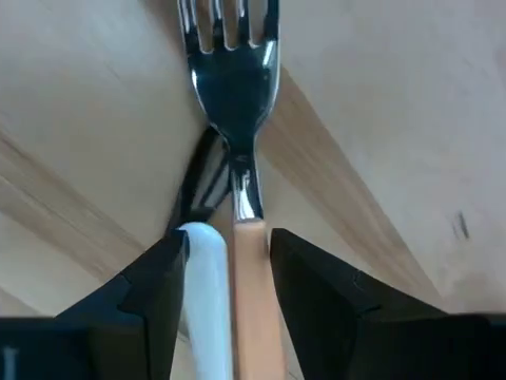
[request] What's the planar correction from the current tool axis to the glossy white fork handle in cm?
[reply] left by 1.0 cm, down by 1.7 cm
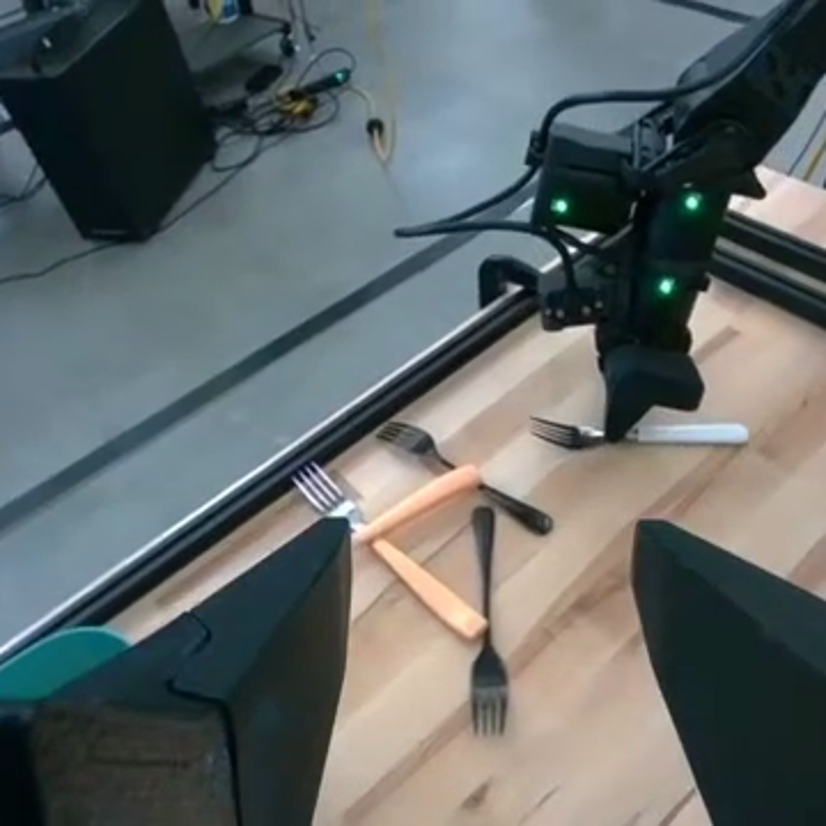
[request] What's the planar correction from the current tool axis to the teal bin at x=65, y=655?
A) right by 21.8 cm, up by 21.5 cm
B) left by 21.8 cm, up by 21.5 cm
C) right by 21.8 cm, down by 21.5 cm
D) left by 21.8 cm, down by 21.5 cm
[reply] D) left by 21.8 cm, down by 21.5 cm
